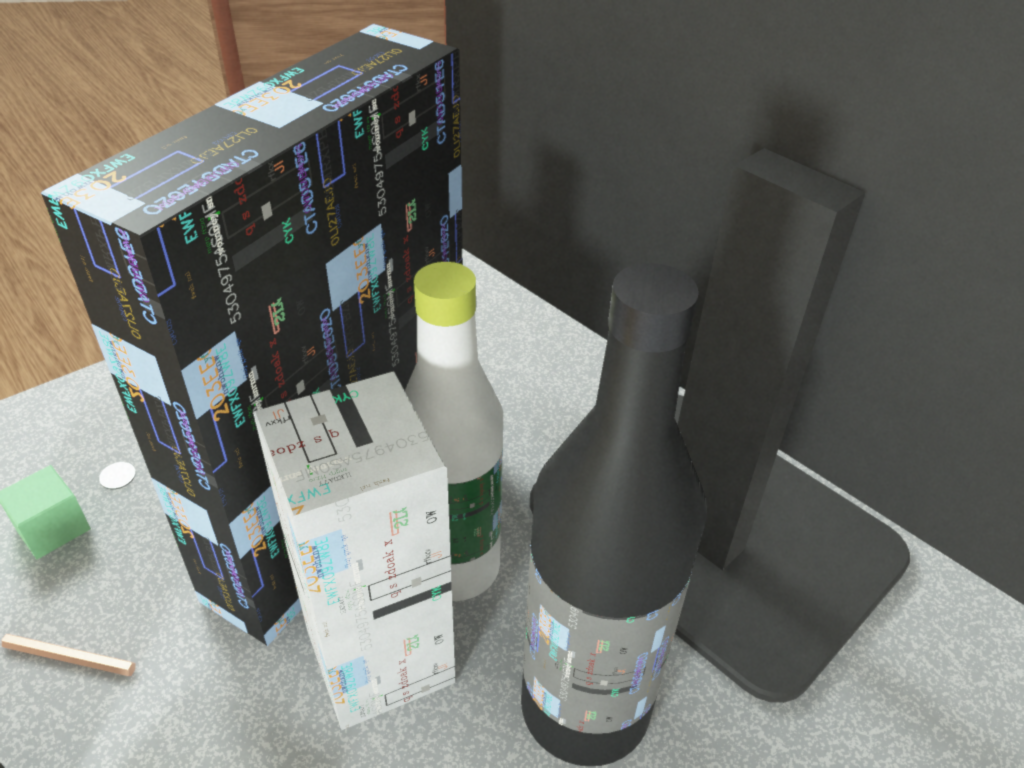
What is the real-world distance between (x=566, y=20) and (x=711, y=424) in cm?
24.1

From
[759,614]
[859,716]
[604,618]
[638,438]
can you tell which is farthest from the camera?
[759,614]

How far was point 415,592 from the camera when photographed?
445 millimetres

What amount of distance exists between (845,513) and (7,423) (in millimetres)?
617

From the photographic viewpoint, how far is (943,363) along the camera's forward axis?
0.417 meters

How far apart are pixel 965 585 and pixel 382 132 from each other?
46.8 centimetres

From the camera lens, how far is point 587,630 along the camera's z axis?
1.306 ft

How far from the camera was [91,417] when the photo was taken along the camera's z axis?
67.5cm

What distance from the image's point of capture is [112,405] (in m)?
0.685

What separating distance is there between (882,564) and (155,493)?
1.633 feet

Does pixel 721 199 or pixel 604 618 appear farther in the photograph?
pixel 721 199

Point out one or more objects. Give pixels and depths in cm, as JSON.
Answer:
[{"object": "block", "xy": [44, 511], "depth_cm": 56.4}]

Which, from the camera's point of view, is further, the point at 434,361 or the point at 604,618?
the point at 434,361

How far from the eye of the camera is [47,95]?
2861mm

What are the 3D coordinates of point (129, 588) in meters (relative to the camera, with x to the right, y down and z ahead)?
(-0.244, 0.131, 0.566)

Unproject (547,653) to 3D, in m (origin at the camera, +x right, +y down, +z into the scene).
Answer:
(0.017, 0.131, 0.432)

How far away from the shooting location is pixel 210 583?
0.527 m

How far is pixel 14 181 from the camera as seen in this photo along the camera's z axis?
2.474 metres
